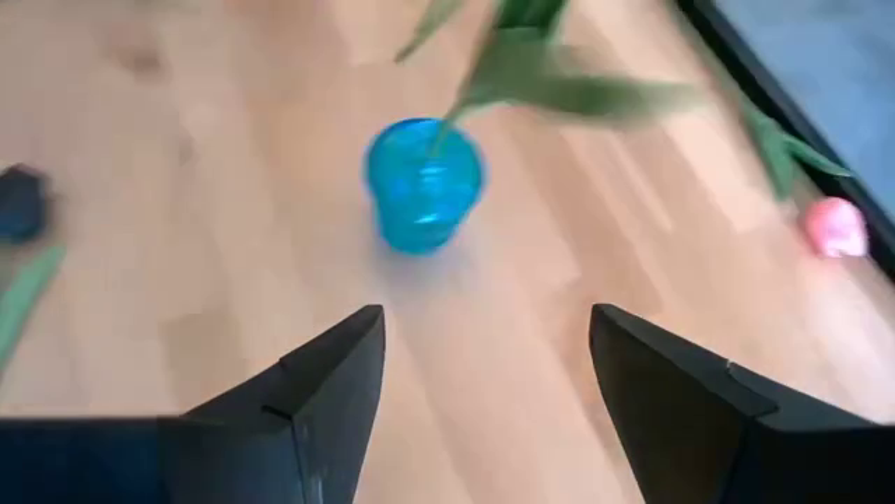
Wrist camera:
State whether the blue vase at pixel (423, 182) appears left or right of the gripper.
Left
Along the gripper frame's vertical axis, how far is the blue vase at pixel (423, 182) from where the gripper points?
0.3 cm up
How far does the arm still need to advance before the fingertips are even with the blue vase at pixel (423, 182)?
Approximately 15.0 cm
